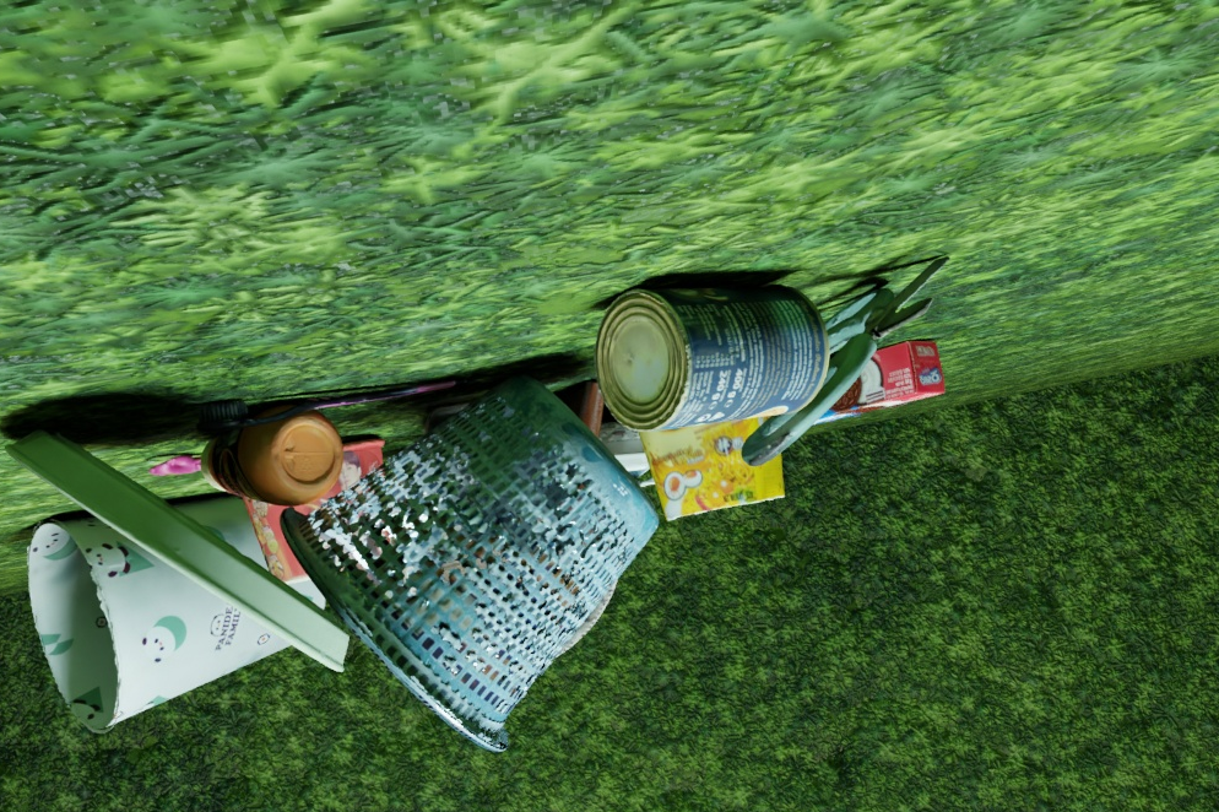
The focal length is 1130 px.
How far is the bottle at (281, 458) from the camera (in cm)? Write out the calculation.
Edges: (206, 477), (343, 445)
True size parallel to the image plane: about 9.6 cm
Size in pixels = sqrt((343 - 206)^2 + (477 - 445)^2) = 141 px
Distance from the camera = focal length * true size / size in pixels = 1130 * 9.6 / 141 = 76.9 cm
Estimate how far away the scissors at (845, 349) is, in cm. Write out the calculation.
Edges: (941, 257), (744, 461)
True size parallel to the image plane: about 17.8 cm
Size in pixels = sqrt((941 - 744)^2 + (461 - 257)^2) = 284 px
Distance from the camera = focal length * true size / size in pixels = 1130 * 17.8 / 284 = 70.8 cm
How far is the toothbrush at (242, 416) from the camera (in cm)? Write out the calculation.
Edges: (197, 421), (452, 379)
True size parallel to the image plane: about 16.4 cm
Size in pixels = sqrt((452 - 197)^2 + (421 - 379)^2) = 258 px
Distance from the camera = focal length * true size / size in pixels = 1130 * 16.4 / 258 = 71.8 cm
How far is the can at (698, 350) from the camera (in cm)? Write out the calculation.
Edges: (596, 360), (828, 355)
True size parallel to the image plane: about 12.6 cm
Size in pixels = sqrt((828 - 596)^2 + (360 - 355)^2) = 232 px
Distance from the camera = focal length * true size / size in pixels = 1130 * 12.6 / 232 = 61.4 cm
